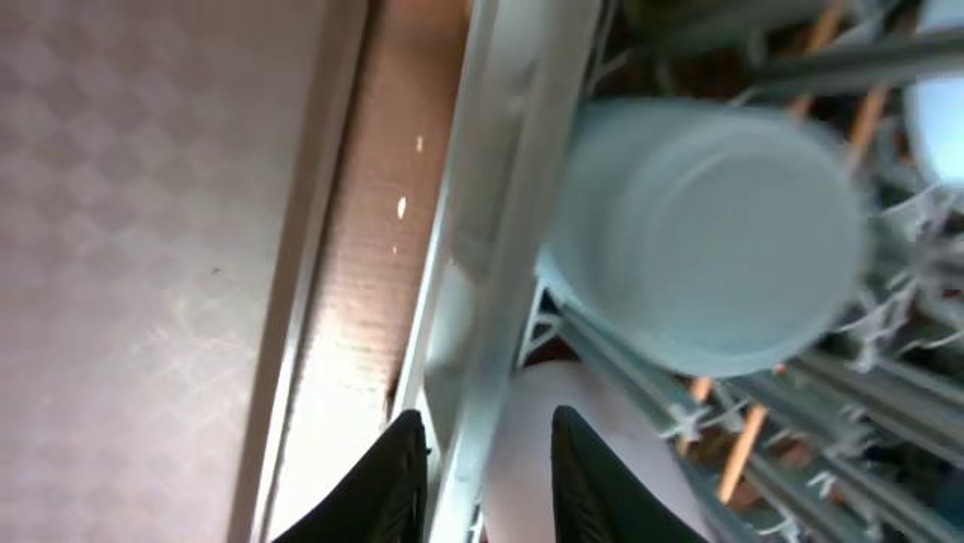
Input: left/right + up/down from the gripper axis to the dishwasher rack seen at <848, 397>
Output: right by 134 millimeters; down by 44 millimeters
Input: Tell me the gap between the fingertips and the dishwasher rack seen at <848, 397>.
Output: 157 millimeters
